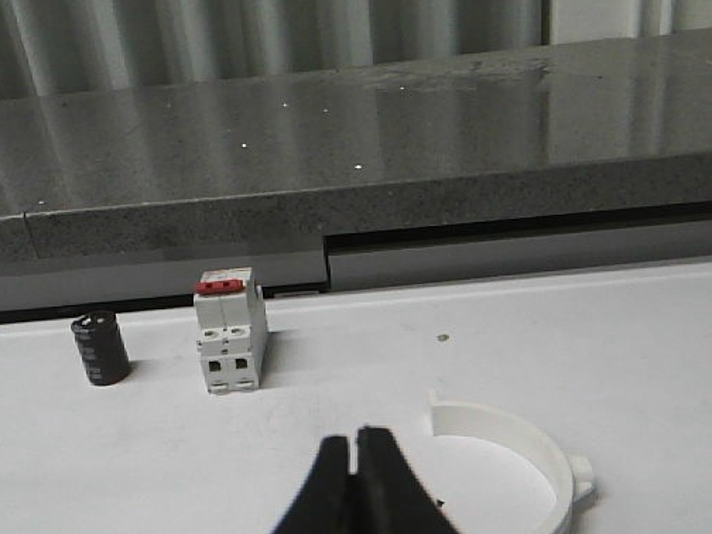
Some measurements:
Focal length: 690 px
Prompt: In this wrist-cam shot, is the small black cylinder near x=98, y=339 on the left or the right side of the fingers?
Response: left

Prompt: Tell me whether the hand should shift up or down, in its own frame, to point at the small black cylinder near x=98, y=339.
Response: down

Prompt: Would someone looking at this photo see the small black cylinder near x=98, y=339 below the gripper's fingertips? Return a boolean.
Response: false

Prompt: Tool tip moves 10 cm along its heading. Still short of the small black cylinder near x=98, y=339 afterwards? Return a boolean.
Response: true

